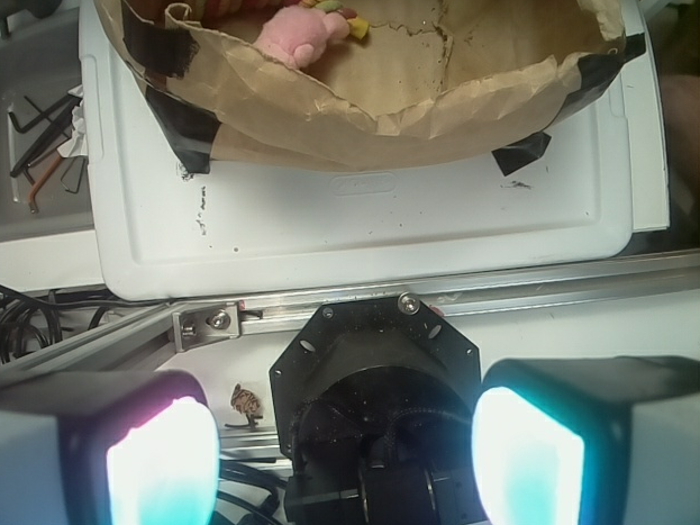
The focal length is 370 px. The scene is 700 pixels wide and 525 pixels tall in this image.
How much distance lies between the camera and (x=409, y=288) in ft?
0.927

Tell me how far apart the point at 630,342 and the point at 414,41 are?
0.966ft

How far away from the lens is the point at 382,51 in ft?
0.897

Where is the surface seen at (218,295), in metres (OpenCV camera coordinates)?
(-0.101, 0.025, 0.280)

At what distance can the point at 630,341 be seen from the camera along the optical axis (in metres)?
0.296

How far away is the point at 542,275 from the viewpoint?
0.286 meters

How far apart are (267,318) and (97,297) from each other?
6.04 inches

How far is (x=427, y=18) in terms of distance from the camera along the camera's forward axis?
0.275 m

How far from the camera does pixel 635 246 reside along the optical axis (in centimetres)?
28.8

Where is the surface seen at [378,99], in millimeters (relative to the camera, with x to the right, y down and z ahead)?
(21, -120, 273)

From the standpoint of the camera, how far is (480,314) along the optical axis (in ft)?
0.961

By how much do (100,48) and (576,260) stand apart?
1.343 ft

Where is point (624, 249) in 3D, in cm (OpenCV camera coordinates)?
(21.5, -1.1, 28.6)

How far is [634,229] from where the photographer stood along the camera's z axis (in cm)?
28.5

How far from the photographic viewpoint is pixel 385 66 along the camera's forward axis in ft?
0.896
